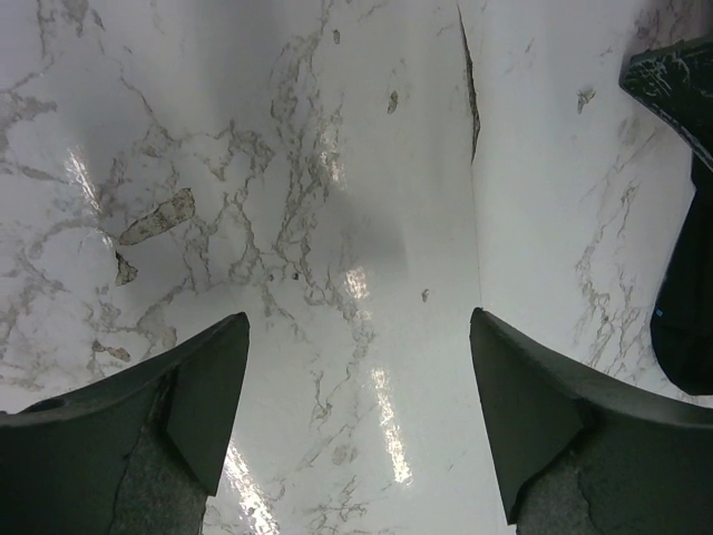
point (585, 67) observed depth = 0.171 m
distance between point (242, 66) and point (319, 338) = 0.101 m
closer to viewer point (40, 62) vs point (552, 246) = Point (40, 62)
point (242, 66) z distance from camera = 0.130 m
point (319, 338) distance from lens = 0.175 m
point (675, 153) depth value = 0.206 m
